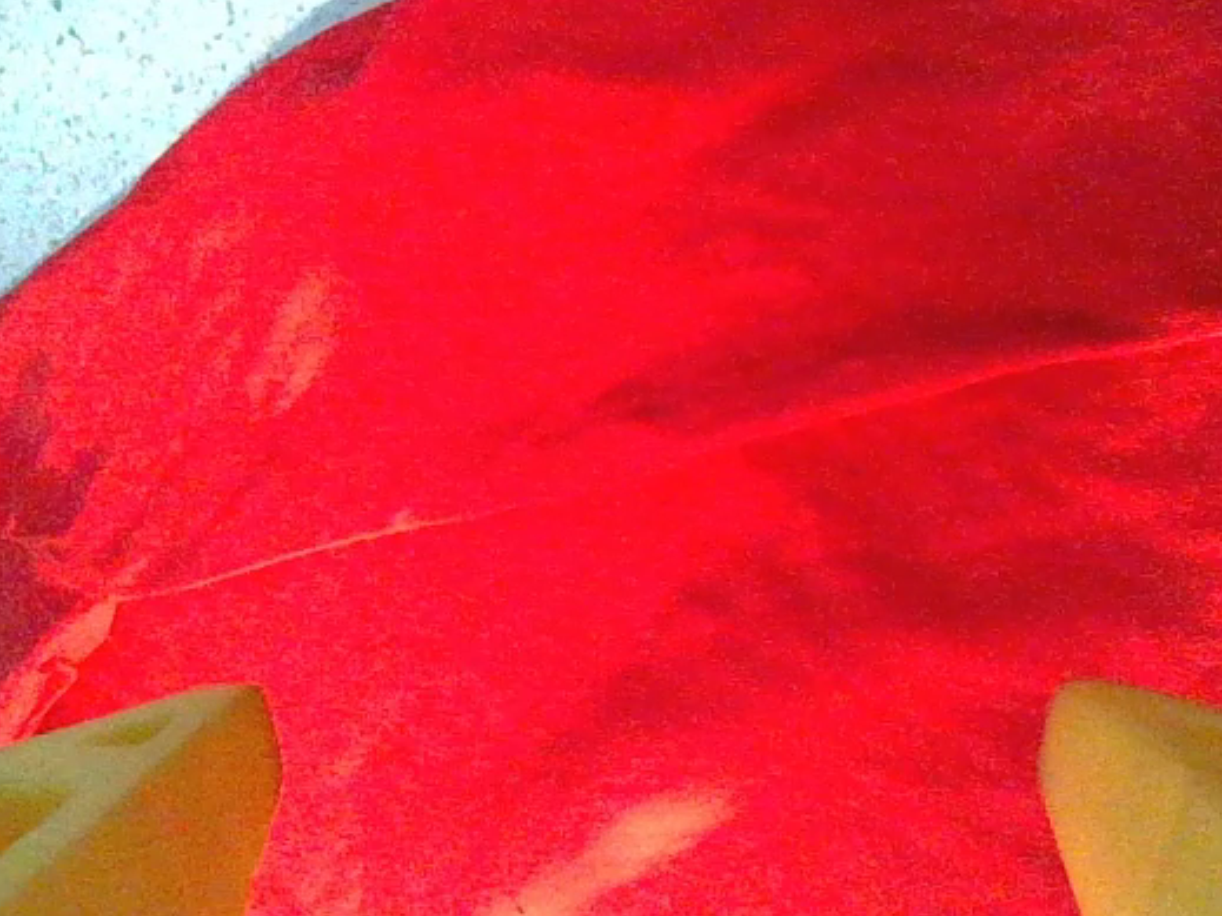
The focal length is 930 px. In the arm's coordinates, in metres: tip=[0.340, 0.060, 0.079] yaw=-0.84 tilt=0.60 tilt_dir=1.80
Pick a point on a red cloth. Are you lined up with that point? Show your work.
Red cloth: at (799, 319)
Where the gripper would land if lowered straight down: (869, 534)
Error right in the picture ≈ -0.011 m
Error up in the picture ≈ 0.034 m
Picture right, in the arm's axes = (cos(yaw), sin(yaw)) = (cos(-0.84), sin(-0.84)) = (0.667, -0.745)
Picture up, in the arm's axes = (-sin(yaw), cos(yaw)) = (0.745, 0.667)
Move = error right · picture right + error up · picture up = -0.011 · (0.667, -0.745) + 0.034 · (0.745, 0.667) = (0.018, 0.031) m
Target = tip + move = (0.340, 0.060) + (0.018, 0.031) = (0.358, 0.091) m
Distance to move = √(0.018² + 0.031²) = 0.036 m
Lined up (within 0.02 m)? 0.036 ≥ 0.02, so no
